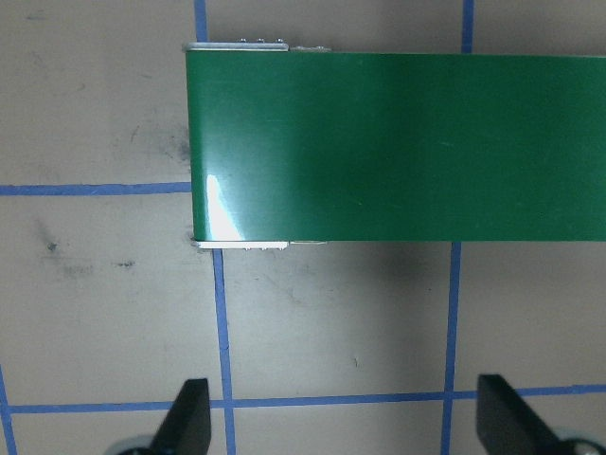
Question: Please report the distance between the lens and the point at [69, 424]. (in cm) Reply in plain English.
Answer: From the lens, the point at [69, 424] is about 47.4 cm away.

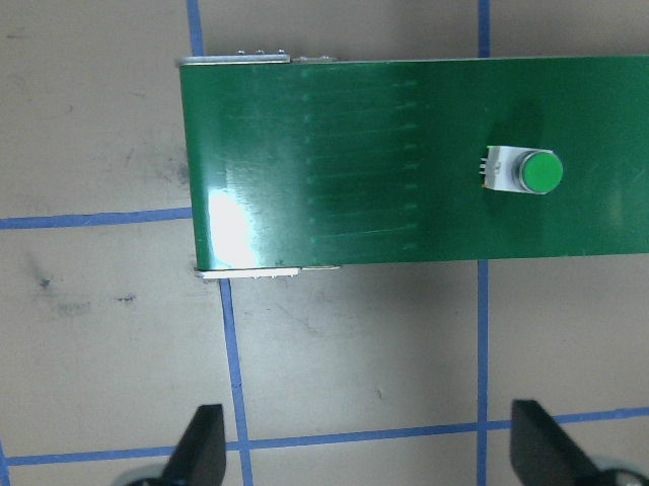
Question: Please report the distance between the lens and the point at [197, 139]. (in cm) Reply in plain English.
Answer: From the lens, the point at [197, 139] is about 34.2 cm away.

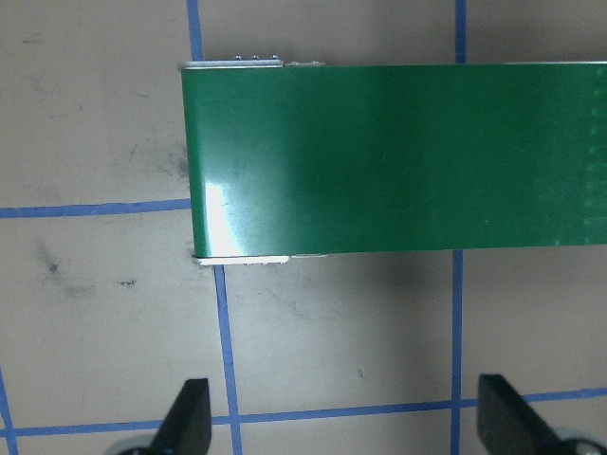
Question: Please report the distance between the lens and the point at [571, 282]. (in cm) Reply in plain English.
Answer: From the lens, the point at [571, 282] is about 45.3 cm away.

